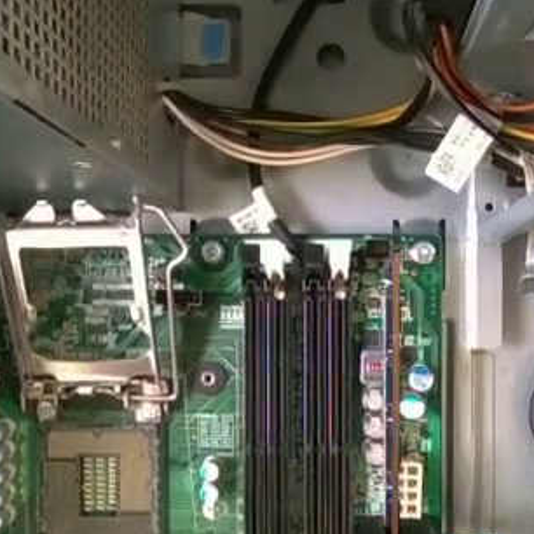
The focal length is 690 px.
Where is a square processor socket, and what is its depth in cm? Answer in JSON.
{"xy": [96, 470], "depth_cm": 23.6}
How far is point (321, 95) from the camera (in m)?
0.246
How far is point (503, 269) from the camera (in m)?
0.249
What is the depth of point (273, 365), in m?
0.231
